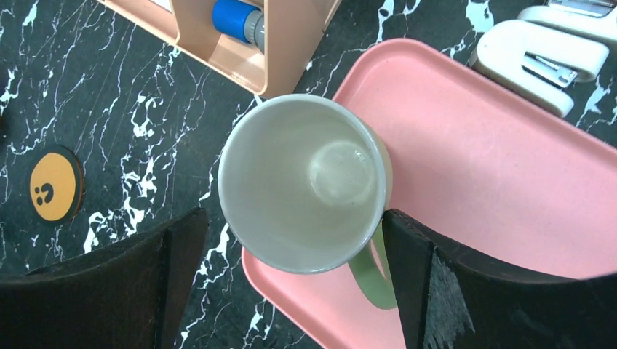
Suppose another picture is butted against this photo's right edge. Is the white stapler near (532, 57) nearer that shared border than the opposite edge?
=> Yes
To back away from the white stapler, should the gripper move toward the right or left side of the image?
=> Left
